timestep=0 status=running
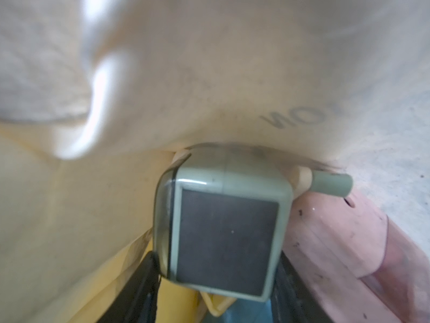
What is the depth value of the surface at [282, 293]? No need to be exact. About 7 cm.
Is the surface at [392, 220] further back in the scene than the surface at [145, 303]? Yes.
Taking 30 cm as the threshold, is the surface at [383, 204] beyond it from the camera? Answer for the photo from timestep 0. No.
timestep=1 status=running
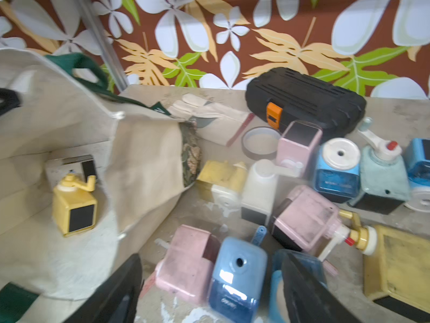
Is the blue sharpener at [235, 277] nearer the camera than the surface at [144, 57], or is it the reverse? The blue sharpener at [235, 277].
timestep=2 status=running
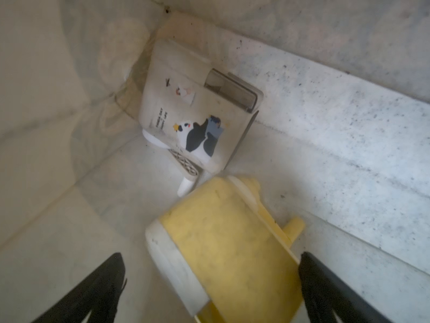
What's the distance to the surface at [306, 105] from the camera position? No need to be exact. About 14 cm.
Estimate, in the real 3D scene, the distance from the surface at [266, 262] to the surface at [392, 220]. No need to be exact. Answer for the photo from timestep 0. About 12 cm.
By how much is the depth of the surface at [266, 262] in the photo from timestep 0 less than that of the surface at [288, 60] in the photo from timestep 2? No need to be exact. 5 cm.
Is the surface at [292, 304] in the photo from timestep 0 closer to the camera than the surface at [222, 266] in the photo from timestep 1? Yes.
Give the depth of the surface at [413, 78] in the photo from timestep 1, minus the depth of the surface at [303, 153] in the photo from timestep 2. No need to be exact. 28 cm.
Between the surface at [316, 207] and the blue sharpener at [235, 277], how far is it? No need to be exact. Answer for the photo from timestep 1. About 14 cm.
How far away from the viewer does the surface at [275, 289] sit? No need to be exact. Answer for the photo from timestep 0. About 8 cm.
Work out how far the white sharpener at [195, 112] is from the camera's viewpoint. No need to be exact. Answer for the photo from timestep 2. About 13 cm.
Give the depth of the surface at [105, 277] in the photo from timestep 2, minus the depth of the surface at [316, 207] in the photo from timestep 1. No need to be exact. -17 cm.
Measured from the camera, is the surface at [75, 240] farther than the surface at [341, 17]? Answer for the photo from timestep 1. No.
